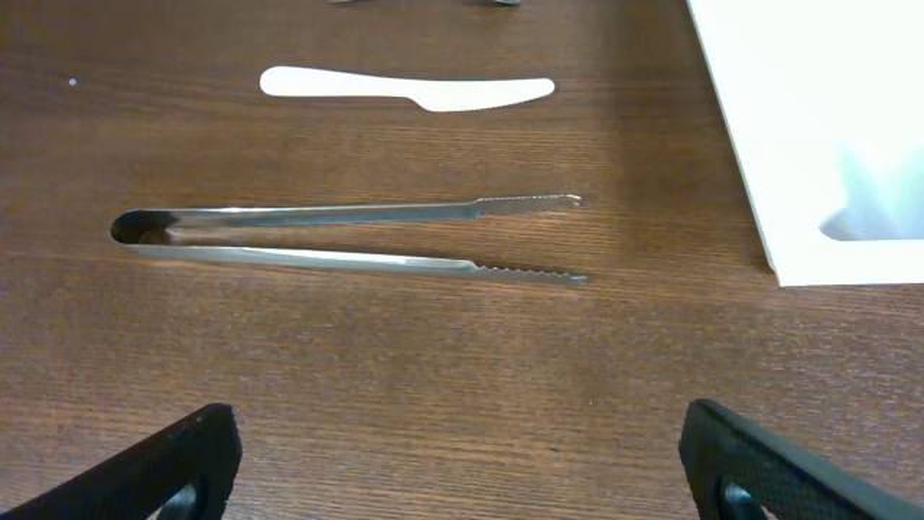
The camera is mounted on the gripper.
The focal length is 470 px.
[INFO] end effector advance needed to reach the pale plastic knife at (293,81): 234 mm
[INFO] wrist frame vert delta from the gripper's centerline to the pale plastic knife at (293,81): 45 mm up
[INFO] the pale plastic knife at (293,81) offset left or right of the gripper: 104 mm left
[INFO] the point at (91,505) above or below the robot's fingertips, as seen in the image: below
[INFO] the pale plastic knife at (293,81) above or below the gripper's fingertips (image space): above
